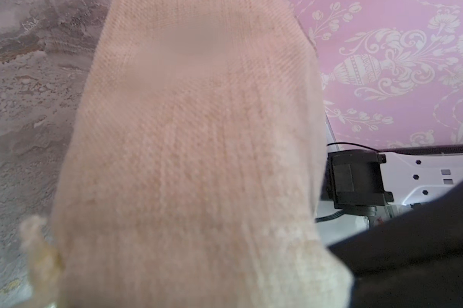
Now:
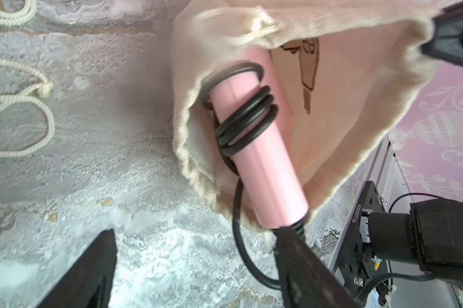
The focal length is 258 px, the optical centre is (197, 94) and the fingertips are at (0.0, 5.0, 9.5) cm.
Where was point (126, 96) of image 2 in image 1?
[13, 149]
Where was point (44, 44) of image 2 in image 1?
out of view
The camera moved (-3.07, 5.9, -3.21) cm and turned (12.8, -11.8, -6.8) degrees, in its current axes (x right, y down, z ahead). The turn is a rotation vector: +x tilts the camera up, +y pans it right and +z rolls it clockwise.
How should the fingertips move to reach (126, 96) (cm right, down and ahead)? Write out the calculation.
In image 1: (13, 149)
Lens distortion: small
Without the rotation = (13, 149) rotated by (-12.8, 11.8, 6.8) degrees = (68, 184)
Parallax in y = 184 - 96 = 88 px
Pixels from centre = 184 - 94 = 90 px
Depth = (focal length * move down - pixels from centre * move ahead) / parallax = (258 * 5.9 - 90 * (-3.21)) / 88 = (1522.2 - (-288.9)) / 88 = 1811.1 / 88 = 20.6 cm
Right of the camera = (x - centre x) * depth / focal length = (126 - 197) * 20.6 / 258 = -5.7 cm
Down from the camera = (y - centre y) * depth / focal length = (96 - 94) * 20.6 / 258 = 0.2 cm
From the fingertips = (right, down, depth) - fingertips = (-5.7, 0.2, 20.6) - (0.0, 5.0, 9.5) = (-5.7, -4.8, 11.1) cm
Between the fingers? no
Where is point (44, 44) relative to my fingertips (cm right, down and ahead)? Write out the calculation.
In image 1: out of view, so can't triangulate
Estimated depth ~ 18.1 cm
Right of the camera ~ -10.8 cm
Down from the camera ~ -3.3 cm
From the fingertips = (right, down, depth) - fingertips = (-10.8, -3.3, 18.1) - (0.0, 5.0, 9.5) = (-10.8, -8.3, 8.6) cm
Between the fingers? no
